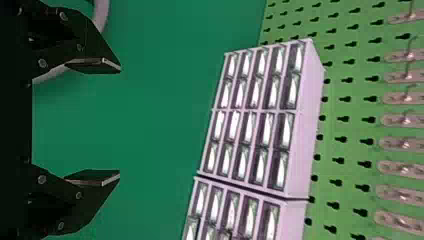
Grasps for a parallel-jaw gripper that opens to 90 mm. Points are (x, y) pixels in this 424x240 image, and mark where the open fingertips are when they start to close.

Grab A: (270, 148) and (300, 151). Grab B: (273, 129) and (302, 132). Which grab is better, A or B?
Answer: B

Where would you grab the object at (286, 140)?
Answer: [[277, 129], [296, 130]]

